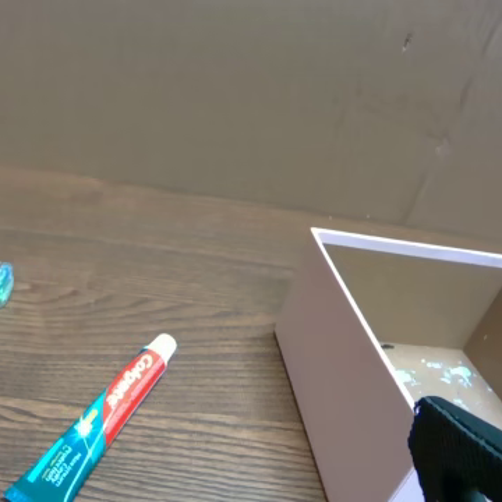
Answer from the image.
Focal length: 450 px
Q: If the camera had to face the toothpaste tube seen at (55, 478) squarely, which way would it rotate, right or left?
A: left
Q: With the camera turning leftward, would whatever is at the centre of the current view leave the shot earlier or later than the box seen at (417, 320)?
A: later
